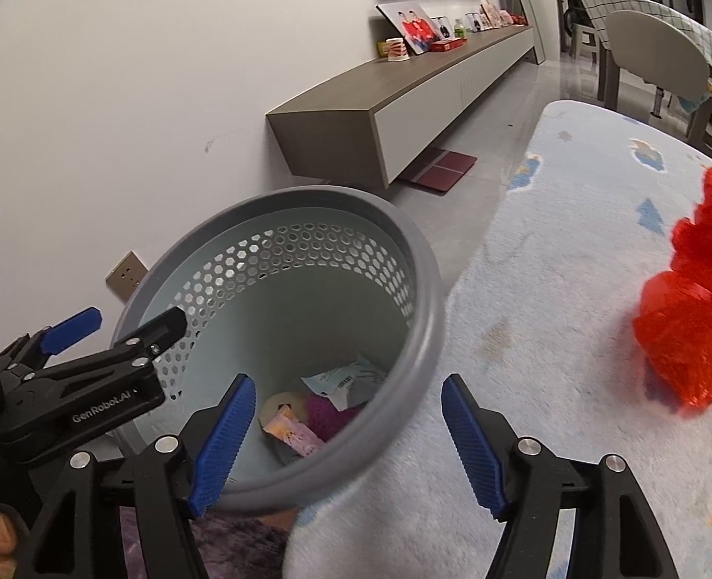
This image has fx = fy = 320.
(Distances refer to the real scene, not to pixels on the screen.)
how far the spot at pixel (493,533) from the spot at pixel (579,347) Around 11.2 cm, point to point.
Need depth of the spot at pixel (579,347) from the camera. 15.0 cm, roughly.
How far is the spot at pixel (493,533) from where the picture was taken? About 10.4 cm from the camera.
Does the spot at pixel (390,252) lie beyond 10 cm of the camera? Answer yes or no. yes
The spot at pixel (498,105) or the spot at pixel (163,134), farther from camera? I think the spot at pixel (498,105).
Looking at this photo, what's the depth of the spot at pixel (238,558)? 22.2 cm or so.
what's the real distance the spot at pixel (390,252) to the spot at pixel (163,134) It comes to 60.6 cm.
